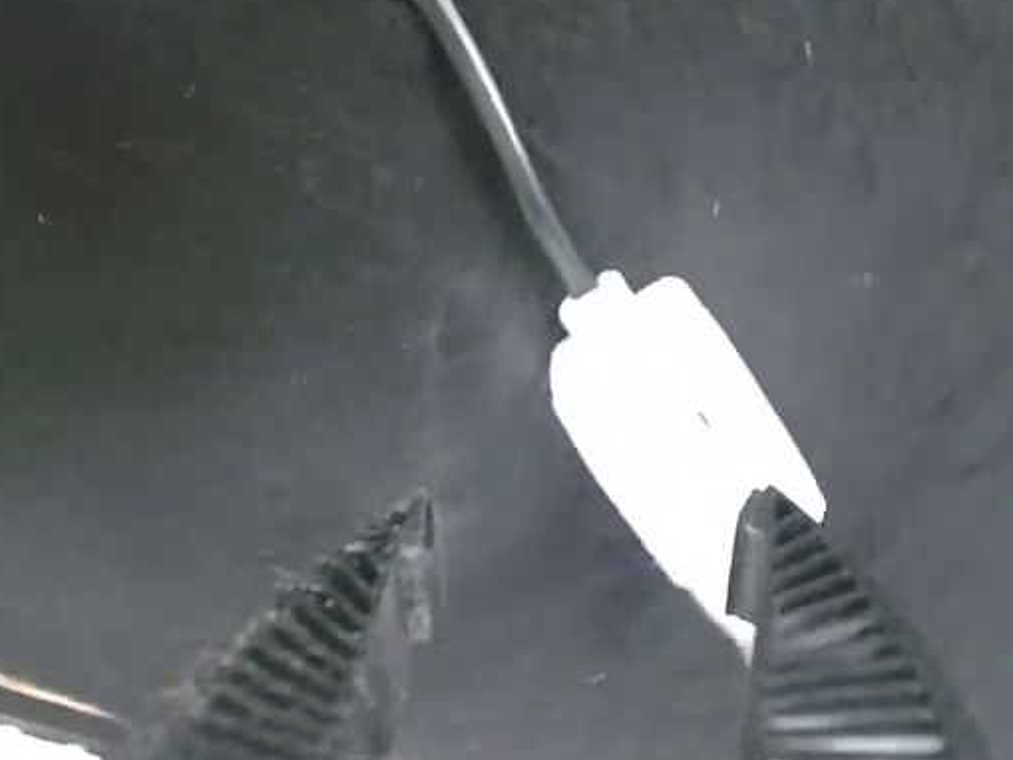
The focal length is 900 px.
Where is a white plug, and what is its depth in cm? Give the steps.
Pixel: (665, 414)
Opposite edges: (616, 505), (765, 398)
Size in the image = √((765 - 616)² + (505 - 398)²) = 183 px
Real size ≈ 3.4 cm
Depth = focal length · real size / size in the image = 900 · 3.4 / 183 = 16.7 cm
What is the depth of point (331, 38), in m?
0.142
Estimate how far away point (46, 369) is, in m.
0.166
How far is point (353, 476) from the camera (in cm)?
17.6
